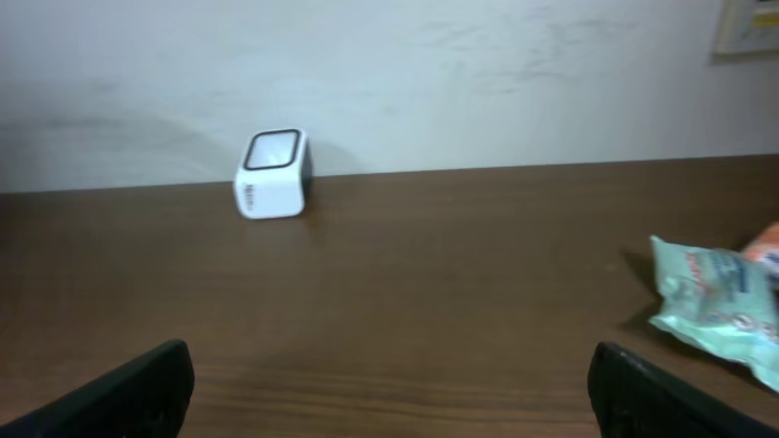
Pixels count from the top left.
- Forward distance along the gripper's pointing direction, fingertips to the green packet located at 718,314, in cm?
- ~14.8 cm
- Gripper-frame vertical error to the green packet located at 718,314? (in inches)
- down: 4.0 in
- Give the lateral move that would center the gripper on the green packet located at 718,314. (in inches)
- right: 9.0 in
